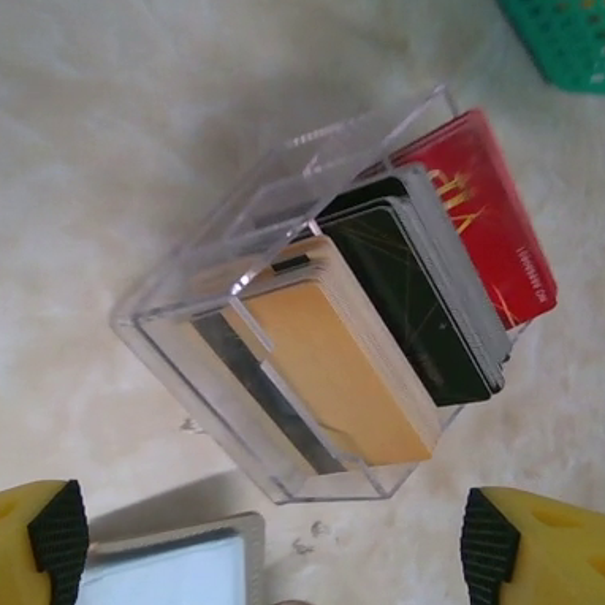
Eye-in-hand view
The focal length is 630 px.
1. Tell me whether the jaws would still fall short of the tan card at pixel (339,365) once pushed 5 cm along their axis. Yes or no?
yes
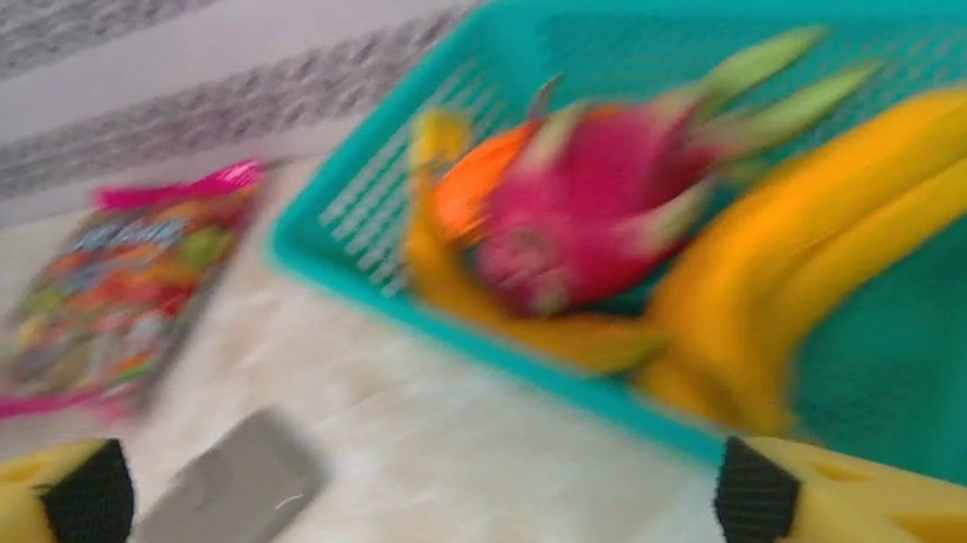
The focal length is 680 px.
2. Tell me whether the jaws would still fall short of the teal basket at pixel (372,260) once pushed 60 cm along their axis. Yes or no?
no
